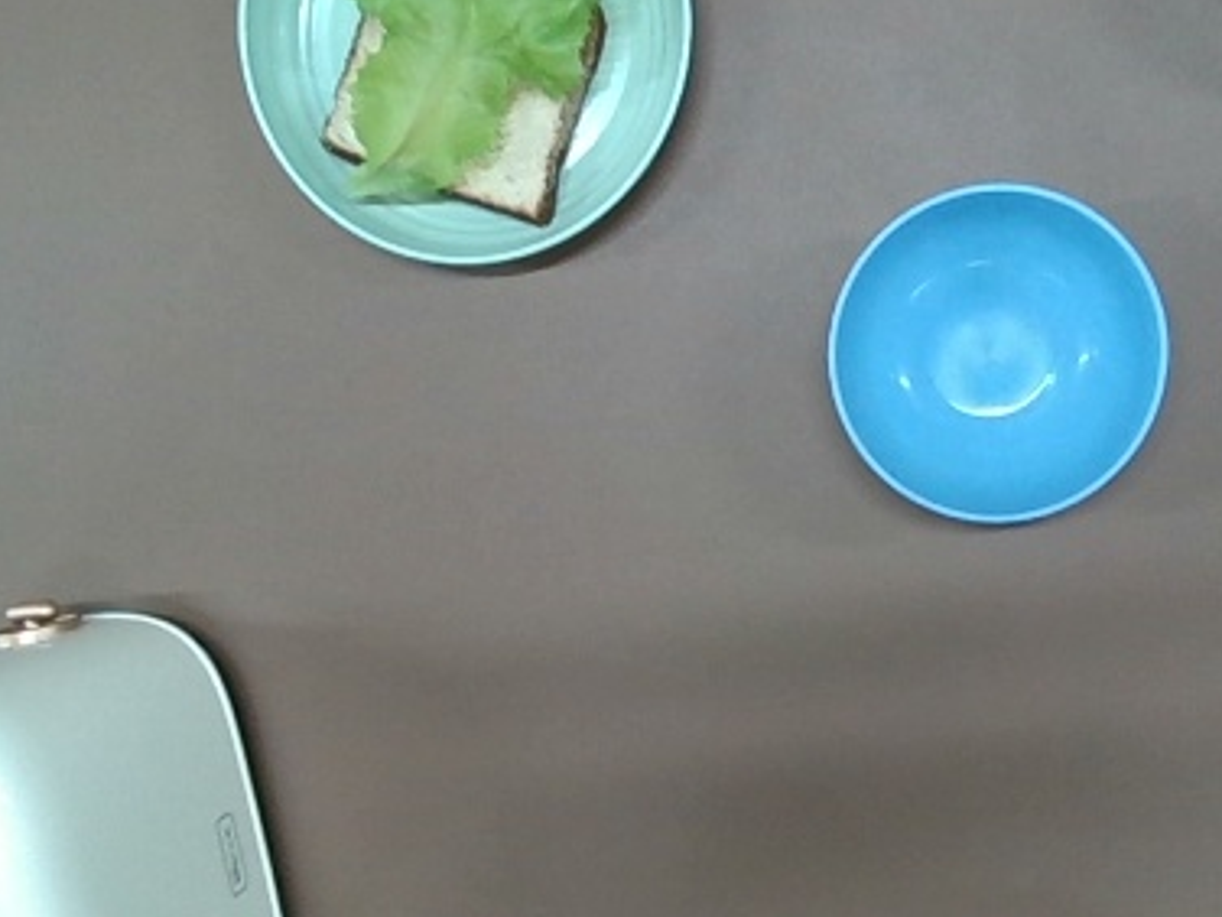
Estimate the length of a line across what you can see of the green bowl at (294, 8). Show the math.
Real size ≈ 19.6 cm
Edges: (238, 24), (690, 24)
Apparent size = 690 - 238 = 452 px
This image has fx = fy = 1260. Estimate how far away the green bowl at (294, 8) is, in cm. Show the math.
Depth = focal length · real size / apparent size = 1260 · 19.6 / 452 = 54.6 cm
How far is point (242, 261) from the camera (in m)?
0.58
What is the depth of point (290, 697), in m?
0.60
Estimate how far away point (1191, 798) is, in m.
0.57
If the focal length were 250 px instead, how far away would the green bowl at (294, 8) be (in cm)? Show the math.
Depth = focal length · real size / apparent size = 250 · 19.6 / 452 = 10.8 cm
